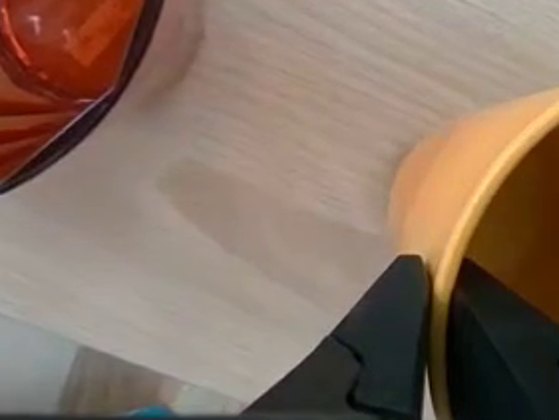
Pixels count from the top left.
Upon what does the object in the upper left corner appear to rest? A pale wood-grain surface
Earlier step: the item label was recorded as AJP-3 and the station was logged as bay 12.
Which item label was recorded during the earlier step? AJP-3
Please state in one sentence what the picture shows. Dark gripper fingers are positioned at the rim of a yellow-orange cup-like vessel, with a translucent red-orange vessel nearby on a pale wood-grain surface.
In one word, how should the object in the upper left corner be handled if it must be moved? Gently
Check the photo: how much farther is the point @ (321, 32) than the spot at pixel (390, 279)? (Unit: cm) Tell me briefly. By about 12.4 centimeters.
